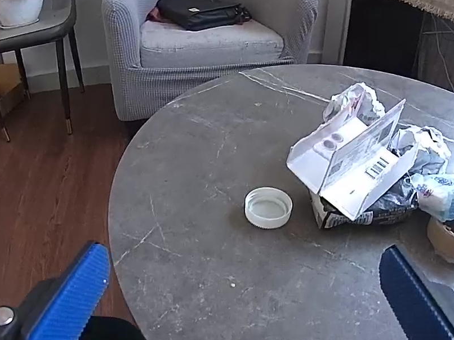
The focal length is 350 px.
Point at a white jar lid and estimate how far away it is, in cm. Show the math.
Pixel: (267, 206)
Edges: (244, 208), (292, 208)
Apparent span = 292 - 244 = 48 px
Physical span ≈ 3.2 cm
Depth = focal length * physical span / apparent span = 350 * 3.2 / 48 = 23.3 cm
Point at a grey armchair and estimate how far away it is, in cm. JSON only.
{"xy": [155, 61], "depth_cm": 103.2}
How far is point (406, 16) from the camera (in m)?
1.504
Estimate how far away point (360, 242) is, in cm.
21.0
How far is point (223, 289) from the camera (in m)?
0.180
